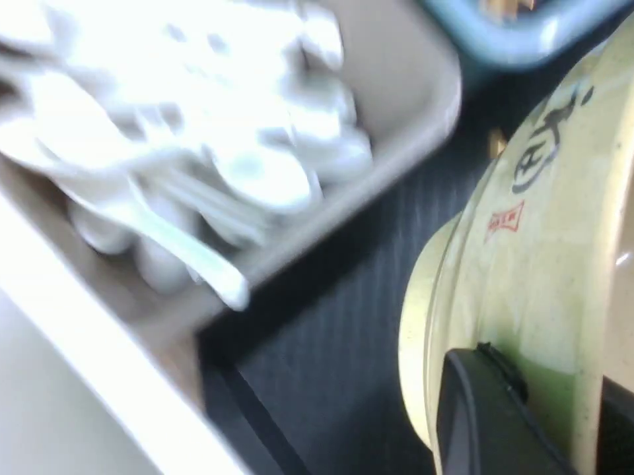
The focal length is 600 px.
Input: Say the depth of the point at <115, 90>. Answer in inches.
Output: 15.4 inches
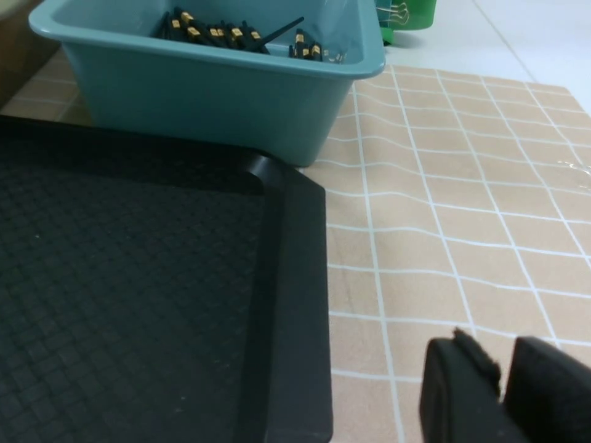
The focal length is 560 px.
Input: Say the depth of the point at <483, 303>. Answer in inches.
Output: 12.7 inches
